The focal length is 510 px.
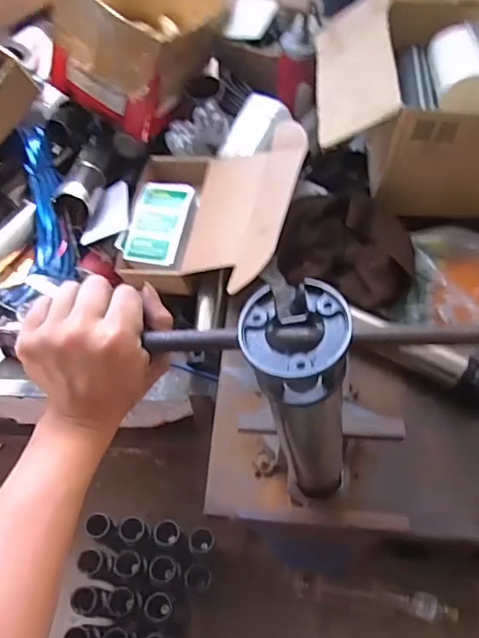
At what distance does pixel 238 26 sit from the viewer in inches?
46.11

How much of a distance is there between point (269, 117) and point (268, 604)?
45.64 inches

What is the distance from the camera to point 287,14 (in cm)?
131.1

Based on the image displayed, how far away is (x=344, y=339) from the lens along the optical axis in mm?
333

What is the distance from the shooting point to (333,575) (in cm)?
126.9

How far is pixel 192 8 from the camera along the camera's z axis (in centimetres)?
133.8

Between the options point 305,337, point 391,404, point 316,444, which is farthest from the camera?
point 391,404

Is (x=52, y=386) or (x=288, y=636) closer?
(x=52, y=386)

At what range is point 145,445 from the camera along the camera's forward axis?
1481 mm

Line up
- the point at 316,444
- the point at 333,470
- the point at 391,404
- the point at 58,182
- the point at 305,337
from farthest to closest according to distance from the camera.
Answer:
the point at 58,182
the point at 391,404
the point at 333,470
the point at 316,444
the point at 305,337

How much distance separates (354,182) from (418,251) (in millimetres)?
256

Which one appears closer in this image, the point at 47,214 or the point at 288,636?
the point at 47,214

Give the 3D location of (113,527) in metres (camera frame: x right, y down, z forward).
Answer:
(-0.279, 0.461, 1.080)

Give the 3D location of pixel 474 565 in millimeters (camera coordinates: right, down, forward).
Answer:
(601, 631, 1231)

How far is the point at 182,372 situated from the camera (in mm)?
995

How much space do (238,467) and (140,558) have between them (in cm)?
43.9

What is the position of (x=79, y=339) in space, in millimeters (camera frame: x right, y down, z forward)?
(-108, 16, 349)

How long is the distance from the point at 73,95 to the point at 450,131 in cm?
74.5

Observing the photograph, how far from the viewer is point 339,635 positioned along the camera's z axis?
1212mm

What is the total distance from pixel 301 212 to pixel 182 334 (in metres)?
0.587

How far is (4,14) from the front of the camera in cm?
103.3

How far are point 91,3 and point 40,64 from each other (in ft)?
1.157

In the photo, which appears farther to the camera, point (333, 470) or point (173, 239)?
point (173, 239)
